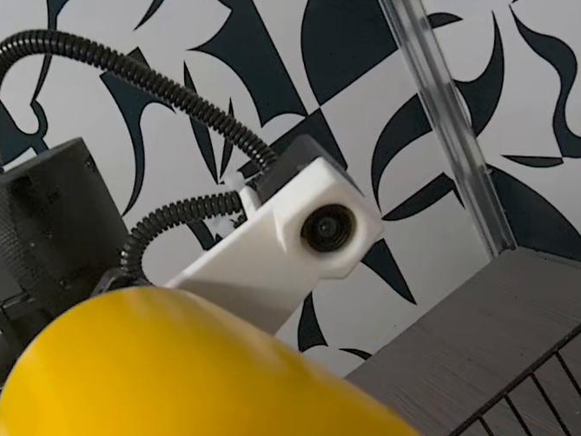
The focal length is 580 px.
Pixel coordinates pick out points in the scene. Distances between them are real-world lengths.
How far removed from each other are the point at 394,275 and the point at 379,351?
0.397 ft

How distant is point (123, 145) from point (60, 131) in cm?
7.4

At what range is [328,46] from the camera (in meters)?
0.784

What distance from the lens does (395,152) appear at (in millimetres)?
835

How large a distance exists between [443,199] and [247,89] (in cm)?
32.1

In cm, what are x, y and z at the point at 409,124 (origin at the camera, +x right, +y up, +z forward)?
(15.7, 11.3, 83.6)

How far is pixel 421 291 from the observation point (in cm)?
87.6

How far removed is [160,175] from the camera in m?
0.729

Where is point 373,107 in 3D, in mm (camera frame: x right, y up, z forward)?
(105, 133, 815)

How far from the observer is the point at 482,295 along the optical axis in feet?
2.522

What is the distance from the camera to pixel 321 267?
0.221m

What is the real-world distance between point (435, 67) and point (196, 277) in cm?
65.1

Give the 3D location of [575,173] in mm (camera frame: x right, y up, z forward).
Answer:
(318, 41, 701)

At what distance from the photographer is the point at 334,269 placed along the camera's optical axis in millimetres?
220

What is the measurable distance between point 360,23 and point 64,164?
62.1cm

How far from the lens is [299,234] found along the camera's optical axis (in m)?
0.217

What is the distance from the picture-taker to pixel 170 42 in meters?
0.715
